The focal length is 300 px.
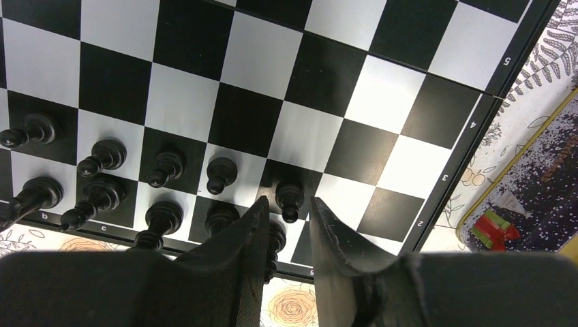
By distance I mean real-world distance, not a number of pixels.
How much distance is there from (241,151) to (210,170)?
0.018 m

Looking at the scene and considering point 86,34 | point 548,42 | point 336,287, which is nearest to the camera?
point 336,287

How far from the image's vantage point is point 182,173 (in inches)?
5.98

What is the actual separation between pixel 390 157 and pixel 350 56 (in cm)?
5.7

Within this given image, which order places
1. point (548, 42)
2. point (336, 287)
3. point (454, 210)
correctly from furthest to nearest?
point (454, 210)
point (548, 42)
point (336, 287)

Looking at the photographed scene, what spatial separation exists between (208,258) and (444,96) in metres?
0.136

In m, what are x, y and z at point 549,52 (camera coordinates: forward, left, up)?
(0.157, -0.138, 0.062)

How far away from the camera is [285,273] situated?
0.614 ft

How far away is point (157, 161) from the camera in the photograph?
0.147 meters

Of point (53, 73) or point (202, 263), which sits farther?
point (53, 73)

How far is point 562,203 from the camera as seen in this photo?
0.472 feet

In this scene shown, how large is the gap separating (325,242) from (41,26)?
15.1cm

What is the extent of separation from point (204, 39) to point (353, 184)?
0.343 ft

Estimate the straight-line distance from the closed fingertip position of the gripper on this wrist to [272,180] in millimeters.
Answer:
18

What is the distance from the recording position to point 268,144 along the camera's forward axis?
152 mm

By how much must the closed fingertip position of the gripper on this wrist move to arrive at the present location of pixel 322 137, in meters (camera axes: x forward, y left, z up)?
(0.003, -0.017, 0.033)

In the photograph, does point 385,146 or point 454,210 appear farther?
point 454,210

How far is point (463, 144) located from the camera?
0.158 m

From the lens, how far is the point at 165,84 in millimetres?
139

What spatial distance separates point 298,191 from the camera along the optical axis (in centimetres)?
16.1

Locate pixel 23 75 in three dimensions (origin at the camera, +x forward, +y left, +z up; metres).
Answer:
(0.135, 0.124, 0.042)

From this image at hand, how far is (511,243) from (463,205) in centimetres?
3.8

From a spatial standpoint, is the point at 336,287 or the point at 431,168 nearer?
the point at 336,287

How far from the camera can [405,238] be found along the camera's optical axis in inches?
7.10

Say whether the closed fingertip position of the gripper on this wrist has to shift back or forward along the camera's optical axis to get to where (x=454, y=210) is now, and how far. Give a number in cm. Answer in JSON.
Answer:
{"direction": "forward", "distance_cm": 4.5}

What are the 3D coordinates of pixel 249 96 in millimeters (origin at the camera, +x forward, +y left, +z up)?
(142, 21, 34)

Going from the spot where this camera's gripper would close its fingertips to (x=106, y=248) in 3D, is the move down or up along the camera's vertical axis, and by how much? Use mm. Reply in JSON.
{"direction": "down", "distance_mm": 36}
